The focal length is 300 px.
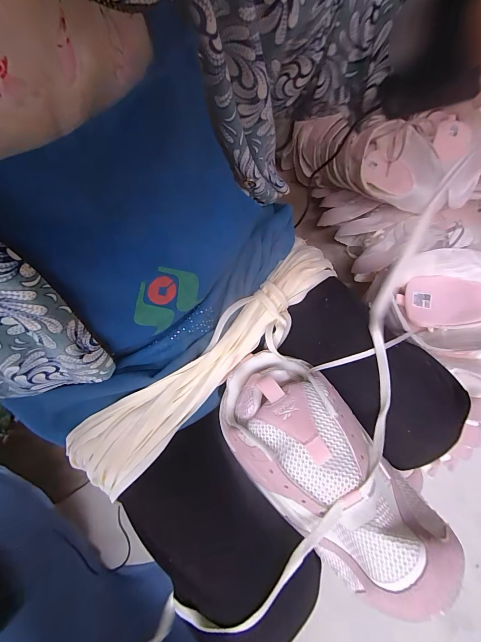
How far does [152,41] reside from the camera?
0.168 meters

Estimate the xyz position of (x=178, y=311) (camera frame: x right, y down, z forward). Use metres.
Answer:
(-0.058, -0.008, 0.283)

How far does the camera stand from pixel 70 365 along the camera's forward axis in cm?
24.0

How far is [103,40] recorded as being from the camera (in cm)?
15.0

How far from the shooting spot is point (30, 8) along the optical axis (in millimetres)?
124

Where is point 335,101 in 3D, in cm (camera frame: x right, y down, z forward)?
(9.2, -21.4, 29.8)

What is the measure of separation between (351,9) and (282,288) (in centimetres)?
24.1

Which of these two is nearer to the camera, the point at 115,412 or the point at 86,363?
the point at 86,363

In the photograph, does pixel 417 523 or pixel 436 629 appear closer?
pixel 417 523

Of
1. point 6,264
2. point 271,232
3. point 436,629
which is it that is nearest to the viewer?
point 6,264

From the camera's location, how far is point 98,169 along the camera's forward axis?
19.7cm

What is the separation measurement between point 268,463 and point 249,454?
0.73 inches

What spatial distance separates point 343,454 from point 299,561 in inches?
3.43

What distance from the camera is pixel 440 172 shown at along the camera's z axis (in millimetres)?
646

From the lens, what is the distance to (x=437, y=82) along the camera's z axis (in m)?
0.267

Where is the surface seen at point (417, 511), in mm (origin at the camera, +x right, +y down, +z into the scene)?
(147, 158, 253)

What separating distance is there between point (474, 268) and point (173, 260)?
17.49 inches

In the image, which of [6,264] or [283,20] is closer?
[6,264]

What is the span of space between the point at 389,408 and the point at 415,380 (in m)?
0.048

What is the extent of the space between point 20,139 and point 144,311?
0.459ft

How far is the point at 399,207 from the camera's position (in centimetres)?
67.9

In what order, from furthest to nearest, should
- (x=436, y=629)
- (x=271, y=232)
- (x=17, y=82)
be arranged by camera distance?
1. (x=436, y=629)
2. (x=271, y=232)
3. (x=17, y=82)

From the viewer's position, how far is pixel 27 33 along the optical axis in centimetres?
12.8
